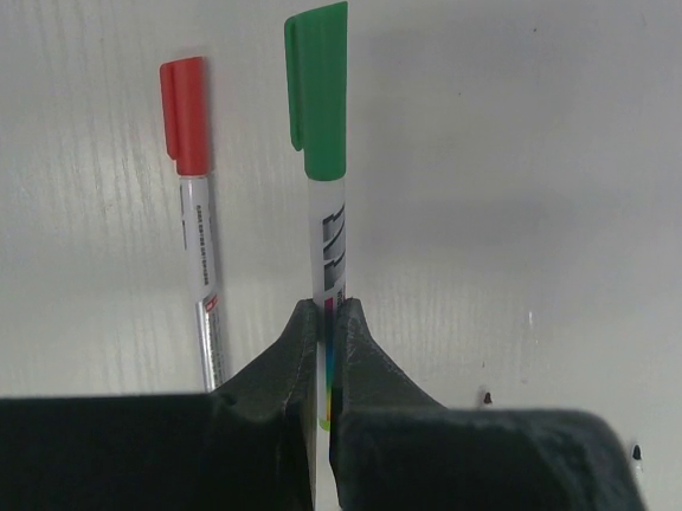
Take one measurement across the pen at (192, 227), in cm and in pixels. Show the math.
Physical span ≈ 12.5 cm
Edges: (181, 59), (204, 383)
Span in pixels = √((204 - 181)² + (383 - 59)²) = 325 px
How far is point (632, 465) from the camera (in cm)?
23.5
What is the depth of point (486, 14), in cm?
17.8
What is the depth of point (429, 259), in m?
0.20
